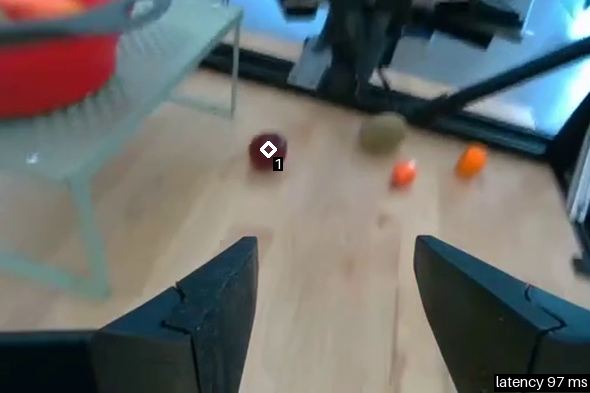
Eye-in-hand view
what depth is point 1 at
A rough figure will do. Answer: 463 millimeters
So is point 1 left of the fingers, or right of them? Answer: left
